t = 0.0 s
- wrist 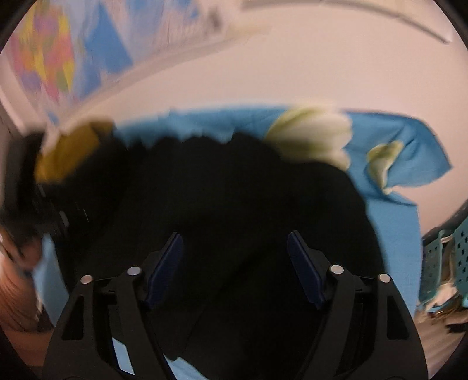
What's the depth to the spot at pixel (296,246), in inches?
3.9 in
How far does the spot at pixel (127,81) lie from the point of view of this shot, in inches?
8.8 in
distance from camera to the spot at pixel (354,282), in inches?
2.4 in
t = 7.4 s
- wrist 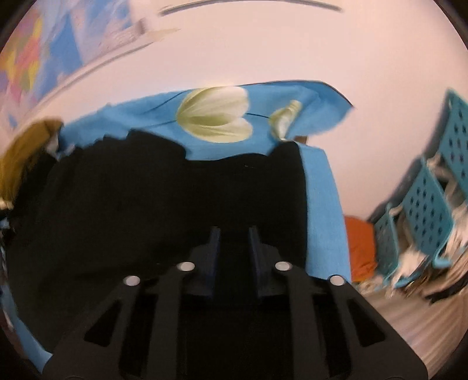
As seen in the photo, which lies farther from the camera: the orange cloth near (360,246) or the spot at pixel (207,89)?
the orange cloth near (360,246)
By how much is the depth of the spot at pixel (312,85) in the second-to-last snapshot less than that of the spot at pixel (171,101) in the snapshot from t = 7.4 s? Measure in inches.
3.2 in
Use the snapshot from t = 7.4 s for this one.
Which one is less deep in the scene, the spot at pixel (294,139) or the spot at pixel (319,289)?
the spot at pixel (319,289)
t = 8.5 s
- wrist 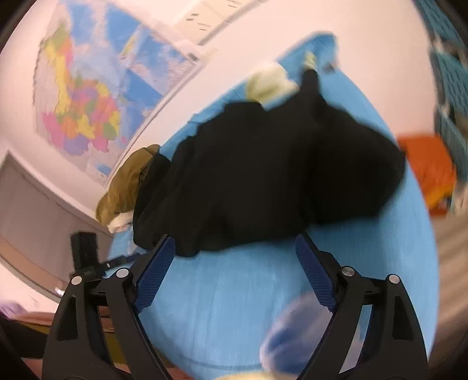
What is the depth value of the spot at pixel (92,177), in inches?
30.4 in
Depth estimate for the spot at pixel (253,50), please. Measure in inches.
12.1 in
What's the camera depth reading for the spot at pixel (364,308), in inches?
3.0 in
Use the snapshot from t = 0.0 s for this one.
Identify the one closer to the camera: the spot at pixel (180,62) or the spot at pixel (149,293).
the spot at pixel (149,293)
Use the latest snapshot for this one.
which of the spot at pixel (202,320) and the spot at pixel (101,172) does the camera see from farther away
the spot at pixel (101,172)
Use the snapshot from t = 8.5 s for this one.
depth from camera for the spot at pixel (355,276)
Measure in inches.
2.4 in
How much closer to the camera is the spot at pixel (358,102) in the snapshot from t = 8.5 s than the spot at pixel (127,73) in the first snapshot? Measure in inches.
1.3 in
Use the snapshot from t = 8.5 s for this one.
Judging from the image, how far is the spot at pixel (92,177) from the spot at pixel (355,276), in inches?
42.9 in
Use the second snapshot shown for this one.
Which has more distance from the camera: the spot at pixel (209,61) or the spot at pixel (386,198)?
the spot at pixel (386,198)
